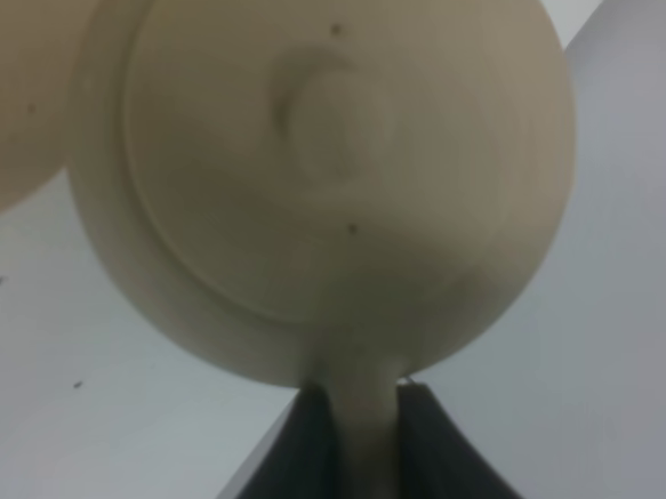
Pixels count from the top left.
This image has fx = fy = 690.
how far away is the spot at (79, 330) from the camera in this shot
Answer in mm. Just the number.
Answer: 292
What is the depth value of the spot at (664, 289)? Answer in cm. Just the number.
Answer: 47.7
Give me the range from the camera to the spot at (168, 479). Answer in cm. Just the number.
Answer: 47.1
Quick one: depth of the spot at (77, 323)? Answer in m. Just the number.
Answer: 0.288
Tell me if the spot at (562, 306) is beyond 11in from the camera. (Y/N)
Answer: Y
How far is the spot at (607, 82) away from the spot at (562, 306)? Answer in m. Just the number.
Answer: 0.158
